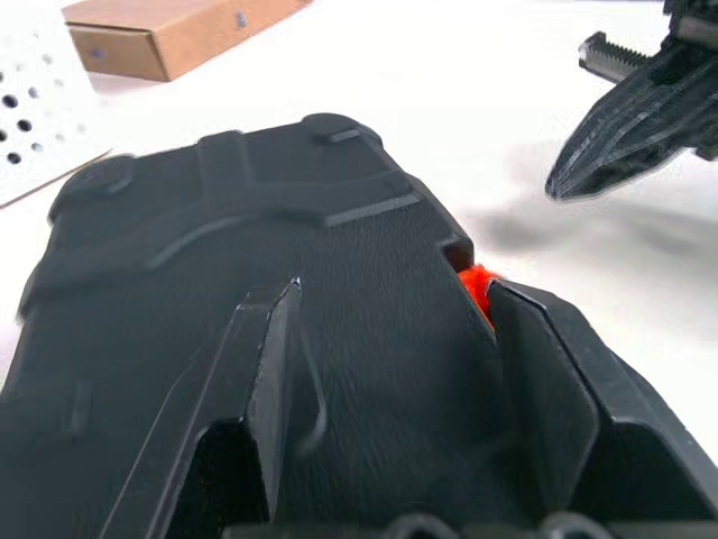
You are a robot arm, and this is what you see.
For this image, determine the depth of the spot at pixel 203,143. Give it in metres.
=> The camera is 0.191 metres from the spot at pixel 203,143.
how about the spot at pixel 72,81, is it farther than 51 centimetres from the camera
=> Nope.
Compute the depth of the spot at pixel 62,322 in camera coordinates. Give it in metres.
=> Looks like 0.122 metres.
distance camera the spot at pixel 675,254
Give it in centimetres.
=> Estimated at 18.1 centimetres.
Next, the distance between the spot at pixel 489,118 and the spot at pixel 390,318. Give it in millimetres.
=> Close to 206 millimetres.
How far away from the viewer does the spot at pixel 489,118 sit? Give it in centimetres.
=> I'd estimate 27.2 centimetres.
